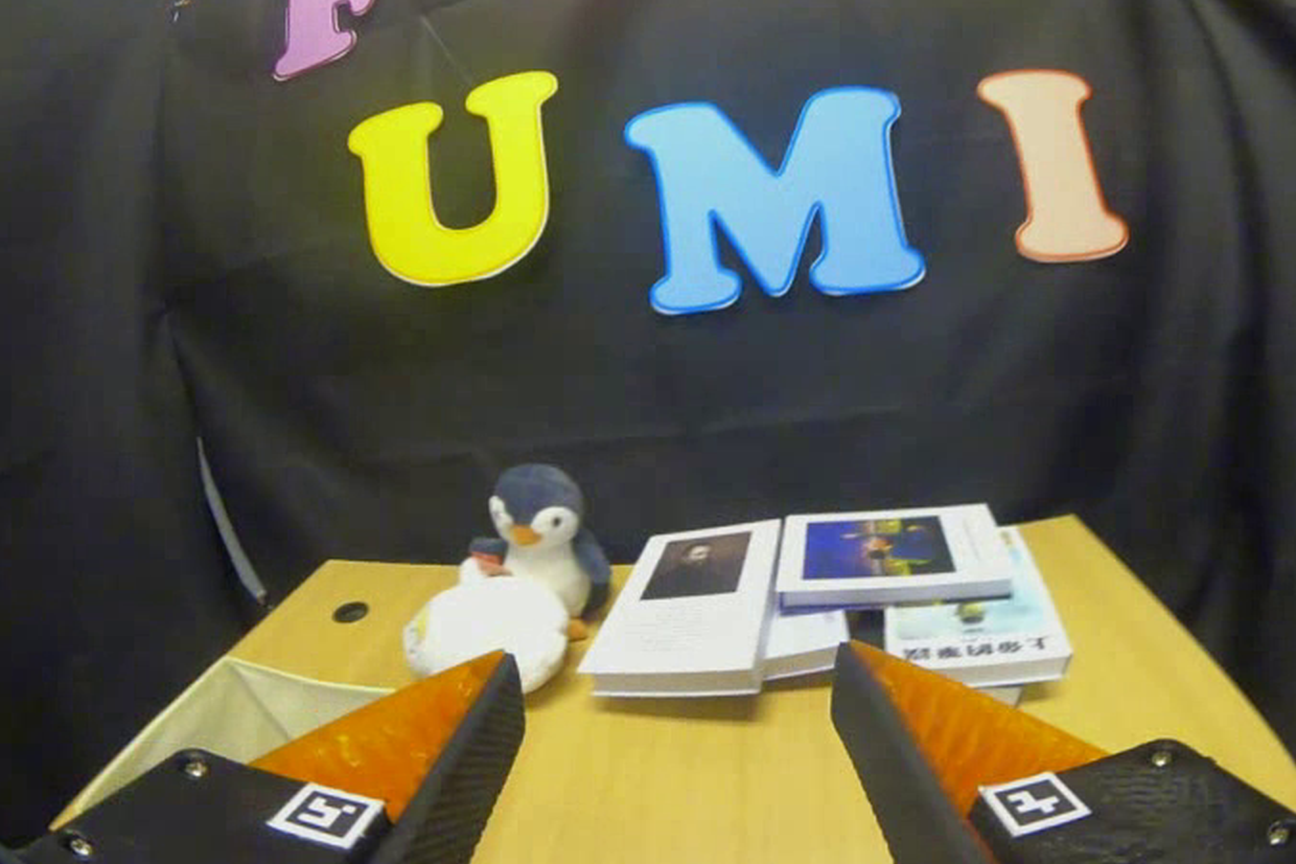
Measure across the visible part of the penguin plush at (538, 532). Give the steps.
Real size ≈ 14.0 cm
Edges: (490, 514), (607, 558)
Size in the image = √((607 - 490)² + (558 - 514)²) = 125 px
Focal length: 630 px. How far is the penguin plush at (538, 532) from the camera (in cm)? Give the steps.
Depth = focal length × real size / size in the image = 630 × 14.0 / 125 = 70.6 cm
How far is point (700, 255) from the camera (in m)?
0.764
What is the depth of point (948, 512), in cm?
66.1
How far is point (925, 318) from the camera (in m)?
0.744
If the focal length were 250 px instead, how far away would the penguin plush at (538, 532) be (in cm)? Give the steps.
Depth = focal length × real size / size in the image = 250 × 14.0 / 125 = 28.0 cm
